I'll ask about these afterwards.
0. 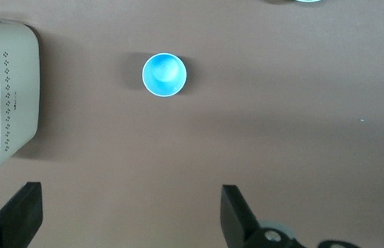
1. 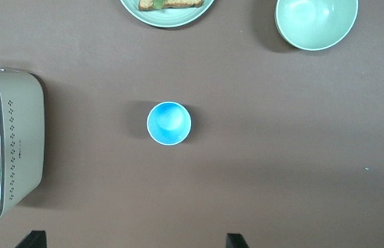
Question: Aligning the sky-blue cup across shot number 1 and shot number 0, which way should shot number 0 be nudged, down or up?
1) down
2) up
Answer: 1

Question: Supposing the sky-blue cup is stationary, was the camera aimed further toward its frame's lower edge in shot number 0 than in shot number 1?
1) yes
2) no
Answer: 1

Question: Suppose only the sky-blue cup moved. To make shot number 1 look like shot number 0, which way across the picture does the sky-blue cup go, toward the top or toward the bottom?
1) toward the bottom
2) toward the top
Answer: 2

